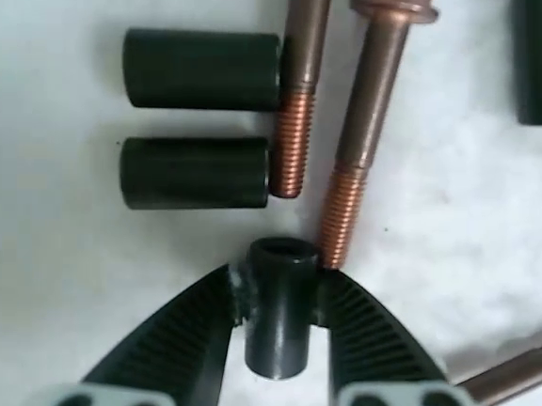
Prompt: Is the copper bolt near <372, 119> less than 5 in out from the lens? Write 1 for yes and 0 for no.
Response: 1

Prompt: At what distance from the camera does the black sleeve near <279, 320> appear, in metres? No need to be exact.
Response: around 0.10 m

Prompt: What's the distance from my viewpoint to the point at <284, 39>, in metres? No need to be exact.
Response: around 0.10 m

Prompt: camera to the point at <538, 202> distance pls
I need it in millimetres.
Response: around 119 mm

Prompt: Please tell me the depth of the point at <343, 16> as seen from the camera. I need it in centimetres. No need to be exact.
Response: around 11 cm

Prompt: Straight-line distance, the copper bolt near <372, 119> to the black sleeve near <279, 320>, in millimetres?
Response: around 54 mm

